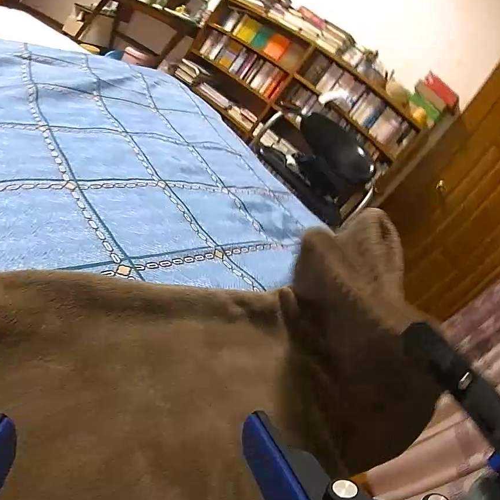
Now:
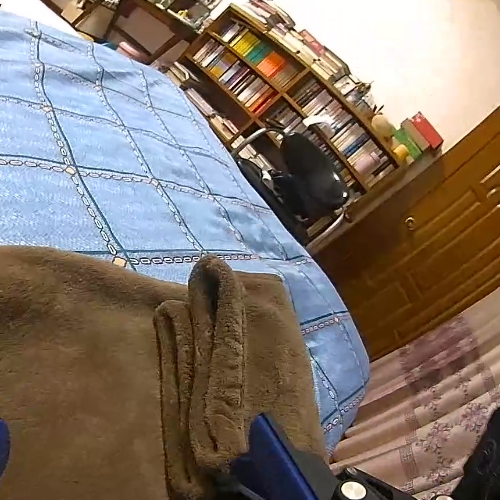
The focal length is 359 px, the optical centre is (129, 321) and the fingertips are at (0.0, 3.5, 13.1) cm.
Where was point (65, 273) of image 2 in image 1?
[50, 292]
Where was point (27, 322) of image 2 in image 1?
[14, 344]
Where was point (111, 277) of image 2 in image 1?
[100, 289]
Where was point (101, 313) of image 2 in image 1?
[92, 326]
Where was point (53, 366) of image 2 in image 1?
[42, 384]
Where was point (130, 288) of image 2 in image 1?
[122, 297]
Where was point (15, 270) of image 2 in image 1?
out of view
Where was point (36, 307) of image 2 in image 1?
[22, 329]
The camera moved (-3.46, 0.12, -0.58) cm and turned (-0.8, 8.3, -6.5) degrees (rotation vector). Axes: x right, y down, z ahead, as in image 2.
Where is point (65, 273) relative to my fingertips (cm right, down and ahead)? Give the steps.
Match in image 1: (50, 292)
Lens distortion: small
Without the rotation = (50, 292) rotated by (0.8, -8.3, 6.5) degrees = (-2, 273)
Shift in x = -2 - 65 = -67 px
Pixels from centre = -2 - 129 = -131 px
Depth = (focal length · move right - pixels from centre · move ahead) / shift = (359 · (-3.46) - (-131) · (-0.58)) / (-67) = (-1242.14 - 75.98) / (-67) = -1318.12 / (-67) = 19.7 cm
Right of the camera = (x - centre x) · depth / focal length = (65 - 129) · 19.7 / 359 = -3.5 cm
Down from the camera = (y - centre y) · depth / focal length = (273 - 321) · 19.7 / 359 = -2.6 cm
From the fingertips = (right, down, depth) - fingertips = (-3.5, -2.6, 19.7) - (0.0, 3.5, 13.1) = (-3.5, -6.1, 6.6) cm
Between the fingers? no
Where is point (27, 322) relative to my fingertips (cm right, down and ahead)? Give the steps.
Match in image 1: (14, 344)
Lens distortion: small
Without the rotation = (14, 344) rotated by (0.8, -8.3, 6.5) degrees = (-48, 323)
Shift in x = -48 - 27 = -75 px
Pixels from centre = -48 - 129 = -177 px
Depth = (focal length · move right - pixels from centre · move ahead) / shift = (359 · (-3.46) - (-177) · (-0.58)) / (-75) = (-1242.14 - 102.66) / (-75) = -1344.8 / (-75) = 17.9 cm
Right of the camera = (x - centre x) · depth / focal length = (27 - 129) · 17.9 / 359 = -5.1 cm
Down from the camera = (y - centre y) · depth / focal length = (322 - 321) · 17.9 / 359 = 0.0 cm
From the fingertips = (right, down, depth) - fingertips = (-5.1, 0.0, 17.9) - (0.0, 3.5, 13.1) = (-5.1, -3.5, 4.8) cm
Between the fingers? no
